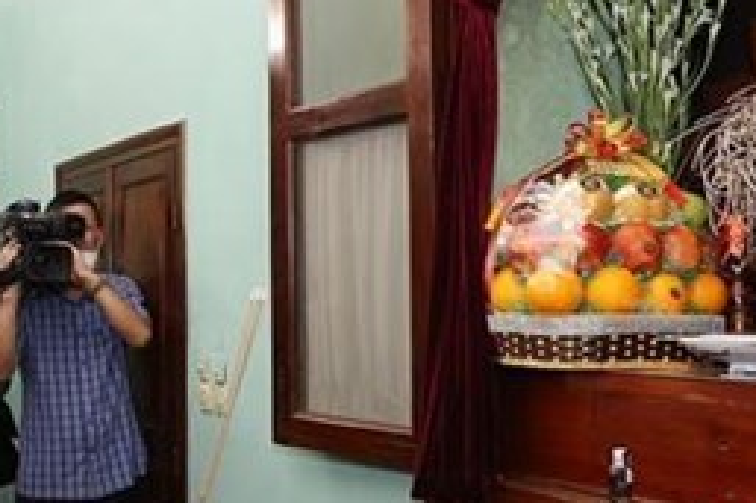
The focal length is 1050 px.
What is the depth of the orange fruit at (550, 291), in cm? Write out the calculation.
Opposite edges: (524, 288), (584, 288)
Physical span ≈ 9.8 cm
Span in pixels = 584 - 524 = 60 px
Depth = focal length × physical span / span in pixels = 1050 × 9.8 / 60 = 171.5 cm
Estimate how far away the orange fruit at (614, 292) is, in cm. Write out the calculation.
Opposite edges: (585, 289), (643, 289)
Physical span ≈ 9.5 cm
Span in pixels = 643 - 585 = 58 px
Depth = focal length × physical span / span in pixels = 1050 × 9.5 / 58 = 172.0 cm
